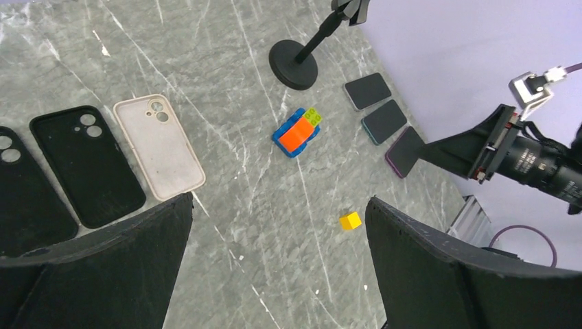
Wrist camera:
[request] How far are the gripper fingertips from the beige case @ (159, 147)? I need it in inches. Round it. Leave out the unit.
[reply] 13
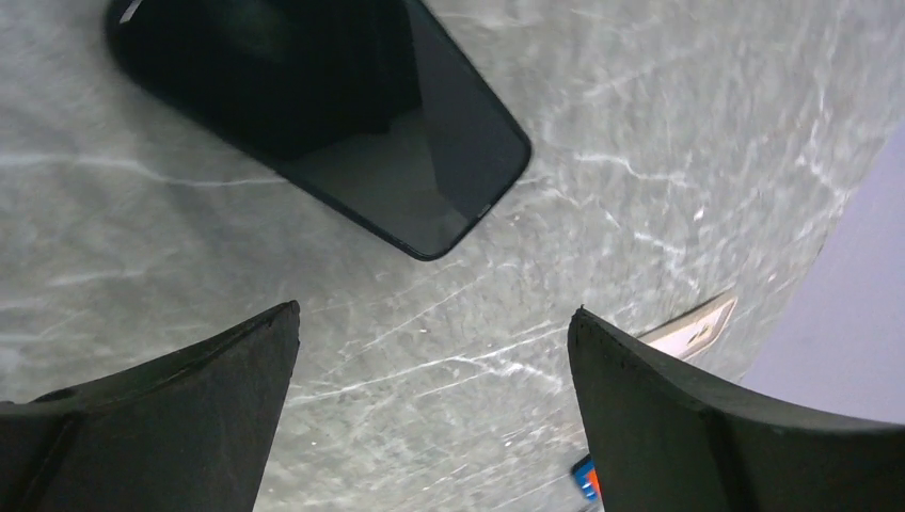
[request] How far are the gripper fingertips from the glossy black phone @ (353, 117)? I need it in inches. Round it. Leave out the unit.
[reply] 3
